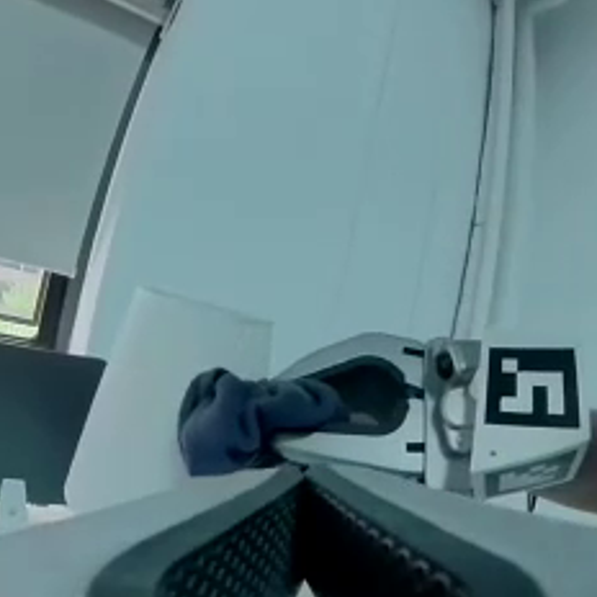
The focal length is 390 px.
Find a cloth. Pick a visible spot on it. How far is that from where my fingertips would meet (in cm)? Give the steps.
Where the fingertips would meet: at (341, 457), depth ≈ 11.0 cm
Cloth: at (232, 418), depth ≈ 20.9 cm
Ahead = object depth − fingertip depth = 20.9 − 11.0 = 9.9 cm
Right of the fingertips ≈ -5.4 cm
Down from the fingertips ≈ 2.5 cm
Total distance = √(ahead² + right² + down²) = √(9.9² + (-5.4)² + 2.5²) = 11.6 cm
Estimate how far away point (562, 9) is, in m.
1.33
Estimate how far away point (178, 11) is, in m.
0.70
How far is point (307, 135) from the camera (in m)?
0.87
